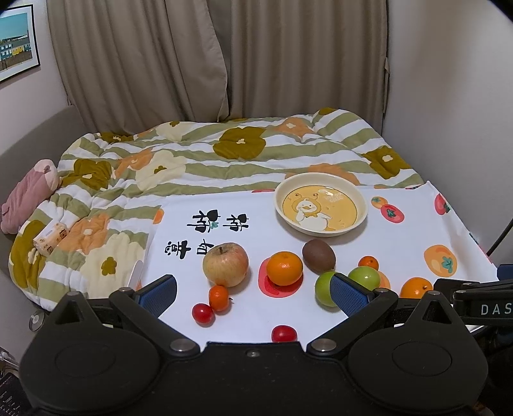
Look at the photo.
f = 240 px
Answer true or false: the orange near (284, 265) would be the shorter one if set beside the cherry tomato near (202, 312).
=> false
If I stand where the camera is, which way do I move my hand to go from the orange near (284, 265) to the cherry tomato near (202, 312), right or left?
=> left
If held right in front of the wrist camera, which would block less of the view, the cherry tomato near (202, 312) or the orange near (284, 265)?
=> the cherry tomato
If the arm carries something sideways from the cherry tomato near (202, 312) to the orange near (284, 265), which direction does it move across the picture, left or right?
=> right
